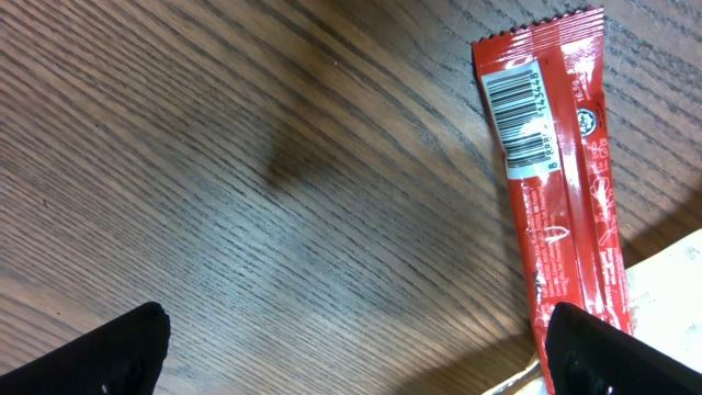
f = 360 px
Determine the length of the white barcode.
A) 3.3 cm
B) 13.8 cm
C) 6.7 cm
A
